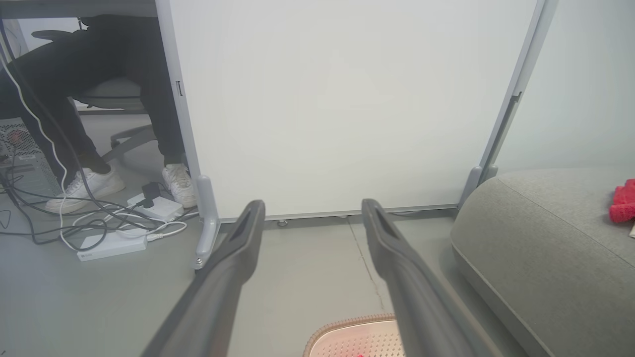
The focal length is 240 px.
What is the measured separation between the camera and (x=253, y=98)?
25.39 inches

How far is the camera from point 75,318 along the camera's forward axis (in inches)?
22.66

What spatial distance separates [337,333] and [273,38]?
669 millimetres

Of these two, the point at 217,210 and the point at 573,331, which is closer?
the point at 573,331

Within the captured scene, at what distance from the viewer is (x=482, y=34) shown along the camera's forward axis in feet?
2.162

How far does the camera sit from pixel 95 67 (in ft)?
2.994

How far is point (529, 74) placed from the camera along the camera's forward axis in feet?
2.443

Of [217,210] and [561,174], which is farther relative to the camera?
[217,210]

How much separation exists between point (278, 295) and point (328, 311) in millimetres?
145

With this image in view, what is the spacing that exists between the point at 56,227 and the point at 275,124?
3.054ft

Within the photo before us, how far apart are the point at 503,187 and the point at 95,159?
4.899 ft

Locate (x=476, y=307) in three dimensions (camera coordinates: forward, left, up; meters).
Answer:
(0.655, -0.438, -0.327)

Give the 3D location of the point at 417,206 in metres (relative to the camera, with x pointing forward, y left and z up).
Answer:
(0.948, -0.391, -0.067)

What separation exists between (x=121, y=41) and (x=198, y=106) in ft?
1.849

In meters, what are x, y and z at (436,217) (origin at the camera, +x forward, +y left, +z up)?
(1.016, -0.502, -0.118)

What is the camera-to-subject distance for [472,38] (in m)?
0.660

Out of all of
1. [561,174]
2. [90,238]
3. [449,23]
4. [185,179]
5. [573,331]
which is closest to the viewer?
[573,331]

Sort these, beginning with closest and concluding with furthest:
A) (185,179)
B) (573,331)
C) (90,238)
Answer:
(573,331) → (90,238) → (185,179)

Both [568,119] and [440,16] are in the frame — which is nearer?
[440,16]

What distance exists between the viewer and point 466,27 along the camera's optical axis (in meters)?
0.642

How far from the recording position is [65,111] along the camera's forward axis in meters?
0.886

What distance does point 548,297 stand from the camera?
43.3cm

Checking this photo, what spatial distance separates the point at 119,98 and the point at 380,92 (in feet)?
3.397
